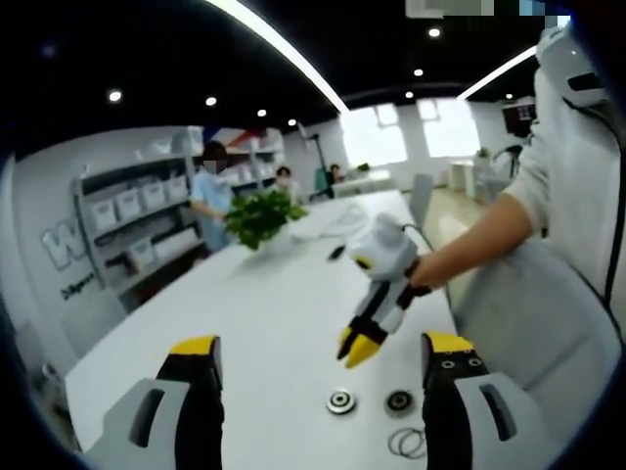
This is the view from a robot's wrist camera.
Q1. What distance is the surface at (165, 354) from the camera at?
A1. 38.9 centimeters

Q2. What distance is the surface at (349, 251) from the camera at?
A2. 77.1 centimeters

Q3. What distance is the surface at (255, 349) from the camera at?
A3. 39.6 centimeters

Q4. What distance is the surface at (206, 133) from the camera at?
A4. 292.6 centimeters

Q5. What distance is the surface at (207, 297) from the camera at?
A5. 67.7 centimeters

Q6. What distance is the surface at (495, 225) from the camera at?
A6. 22.8 centimeters

